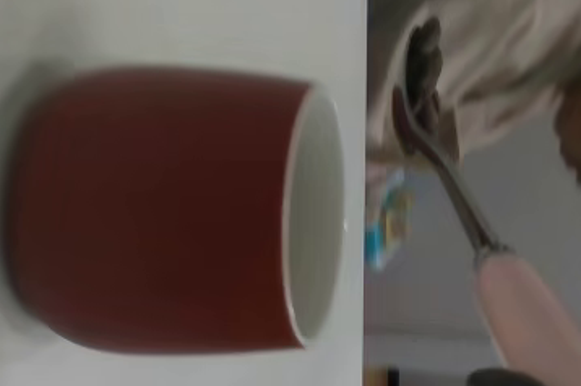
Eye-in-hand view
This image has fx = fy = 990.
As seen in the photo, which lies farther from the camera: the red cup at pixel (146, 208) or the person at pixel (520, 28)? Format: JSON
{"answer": "person"}
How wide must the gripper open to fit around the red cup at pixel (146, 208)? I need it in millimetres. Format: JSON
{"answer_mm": 108}
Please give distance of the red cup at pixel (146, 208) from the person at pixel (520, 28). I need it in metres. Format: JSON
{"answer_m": 1.042}
